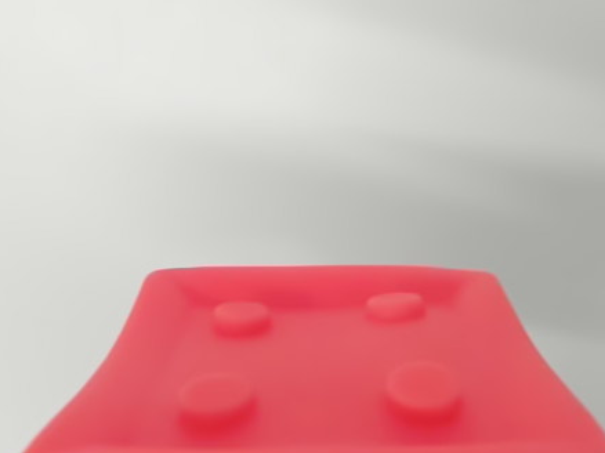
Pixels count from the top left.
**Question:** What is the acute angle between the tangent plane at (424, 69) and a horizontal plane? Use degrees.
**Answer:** 0

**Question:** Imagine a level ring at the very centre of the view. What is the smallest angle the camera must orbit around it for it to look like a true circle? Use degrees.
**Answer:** 15

